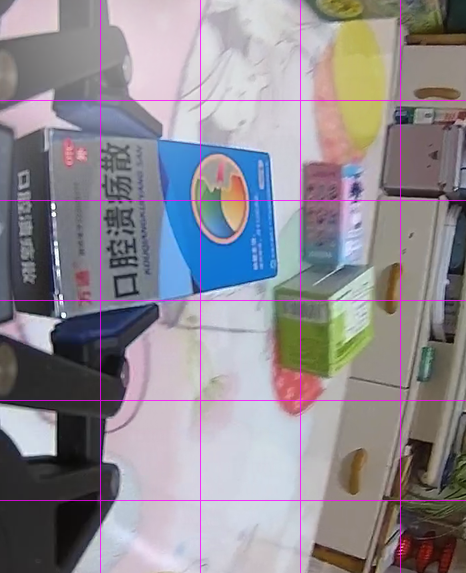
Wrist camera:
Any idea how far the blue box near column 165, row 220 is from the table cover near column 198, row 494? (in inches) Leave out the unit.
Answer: 10.4
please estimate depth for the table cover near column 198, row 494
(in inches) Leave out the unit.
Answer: 13.0
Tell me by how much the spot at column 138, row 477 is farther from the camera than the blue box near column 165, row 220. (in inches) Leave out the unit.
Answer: 6.1
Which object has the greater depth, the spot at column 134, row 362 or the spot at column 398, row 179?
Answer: spot at column 398, row 179
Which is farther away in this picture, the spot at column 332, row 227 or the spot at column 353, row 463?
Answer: spot at column 353, row 463
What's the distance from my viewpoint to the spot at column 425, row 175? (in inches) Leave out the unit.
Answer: 50.8
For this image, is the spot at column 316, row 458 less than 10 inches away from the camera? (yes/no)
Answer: no
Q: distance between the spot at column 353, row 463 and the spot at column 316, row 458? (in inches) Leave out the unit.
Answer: 35.8
